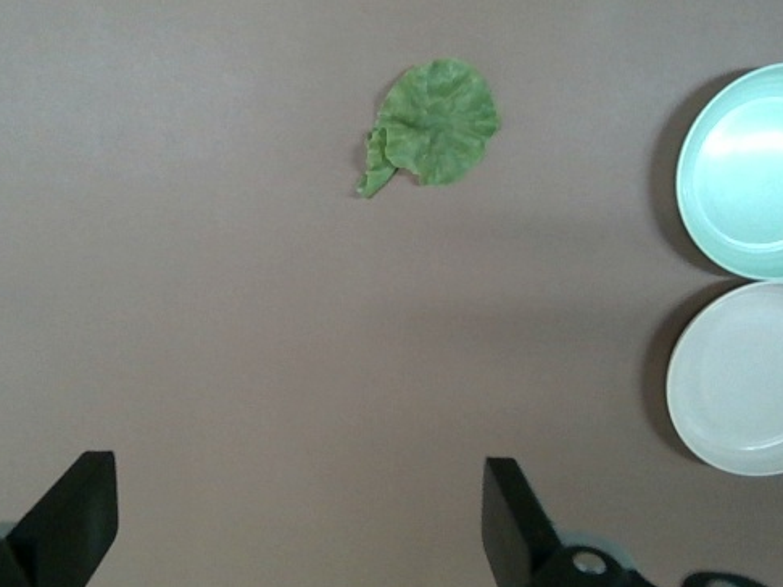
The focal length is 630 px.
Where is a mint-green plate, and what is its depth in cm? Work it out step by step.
Pixel: (762, 179)
Edges: (763, 68), (763, 278)
Apparent size = 278 − 68 = 210 px
Physical size ≈ 19.3 cm
Depth = focal length × physical size / apparent size = 630 × 19.3 / 210 = 57.9 cm
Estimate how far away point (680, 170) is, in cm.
56.8
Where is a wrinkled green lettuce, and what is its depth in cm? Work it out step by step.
Pixel: (437, 123)
Edges: (369, 134), (495, 112)
Apparent size = √((495 − 369)² + (134 − 112)²) = 128 px
Physical size ≈ 11.8 cm
Depth = focal length × physical size / apparent size = 630 × 11.8 / 128 = 58.1 cm
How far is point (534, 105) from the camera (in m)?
0.583
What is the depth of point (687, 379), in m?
0.608
